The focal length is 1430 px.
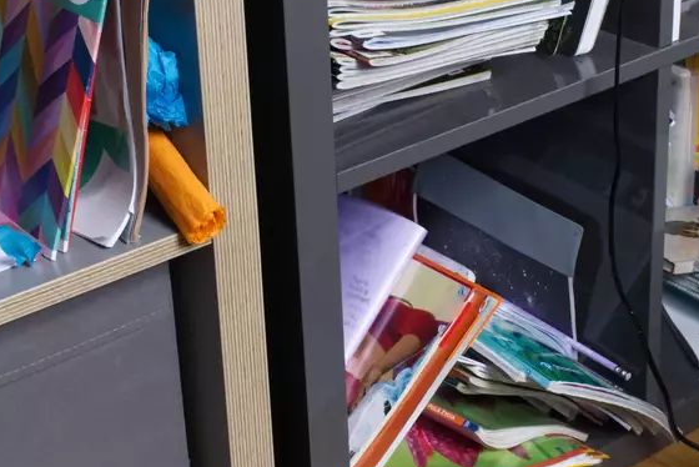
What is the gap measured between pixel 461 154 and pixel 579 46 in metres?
0.25

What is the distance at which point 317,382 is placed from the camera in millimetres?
1104

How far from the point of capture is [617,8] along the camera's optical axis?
123 centimetres

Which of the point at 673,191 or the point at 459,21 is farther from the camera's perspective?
the point at 673,191

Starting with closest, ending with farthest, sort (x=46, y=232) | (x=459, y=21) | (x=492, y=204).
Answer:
(x=46, y=232) < (x=459, y=21) < (x=492, y=204)

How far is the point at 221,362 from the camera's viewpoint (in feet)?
3.38

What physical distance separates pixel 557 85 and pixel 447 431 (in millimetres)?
353

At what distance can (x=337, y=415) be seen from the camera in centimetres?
113

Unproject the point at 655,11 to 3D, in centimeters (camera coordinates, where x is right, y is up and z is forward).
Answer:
(26, 19, 121)

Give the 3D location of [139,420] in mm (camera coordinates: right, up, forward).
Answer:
(-150, -133, 1026)

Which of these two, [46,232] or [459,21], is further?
[459,21]

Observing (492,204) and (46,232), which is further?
(492,204)

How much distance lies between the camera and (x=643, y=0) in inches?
47.9

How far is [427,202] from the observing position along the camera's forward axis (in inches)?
57.5

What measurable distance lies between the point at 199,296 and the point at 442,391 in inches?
16.2

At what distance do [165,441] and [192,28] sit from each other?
31 centimetres

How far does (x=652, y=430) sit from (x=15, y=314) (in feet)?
2.29

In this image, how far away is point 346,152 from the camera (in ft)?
3.51

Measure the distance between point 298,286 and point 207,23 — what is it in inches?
9.1

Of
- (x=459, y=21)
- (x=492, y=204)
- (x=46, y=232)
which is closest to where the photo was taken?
(x=46, y=232)

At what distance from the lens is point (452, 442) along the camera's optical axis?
1322 millimetres

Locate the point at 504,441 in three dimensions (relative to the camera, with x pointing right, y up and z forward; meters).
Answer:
(0.14, -0.19, 1.31)

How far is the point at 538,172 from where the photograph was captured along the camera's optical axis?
1369mm
